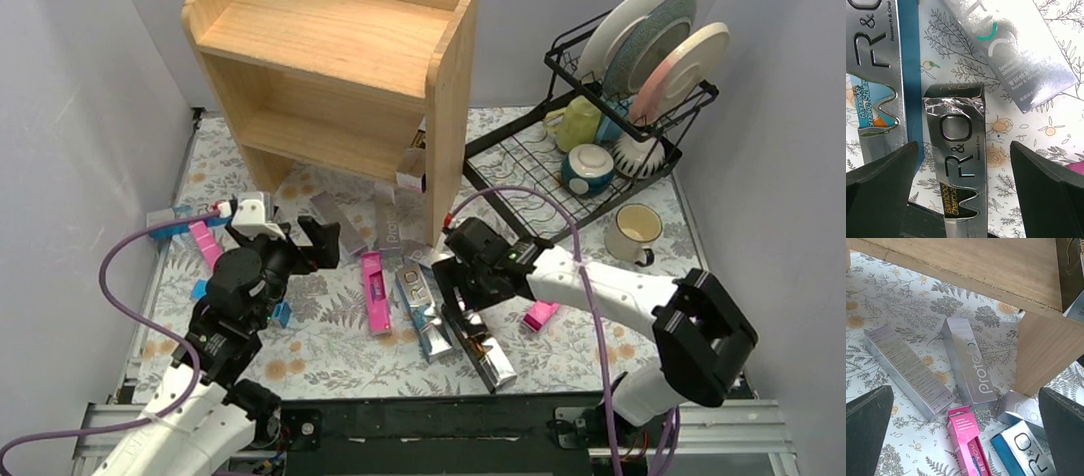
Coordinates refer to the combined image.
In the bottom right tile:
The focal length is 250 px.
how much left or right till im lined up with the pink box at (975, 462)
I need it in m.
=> Right 0.013 m.
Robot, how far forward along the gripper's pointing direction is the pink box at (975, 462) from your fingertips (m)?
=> Roughly 0.031 m.
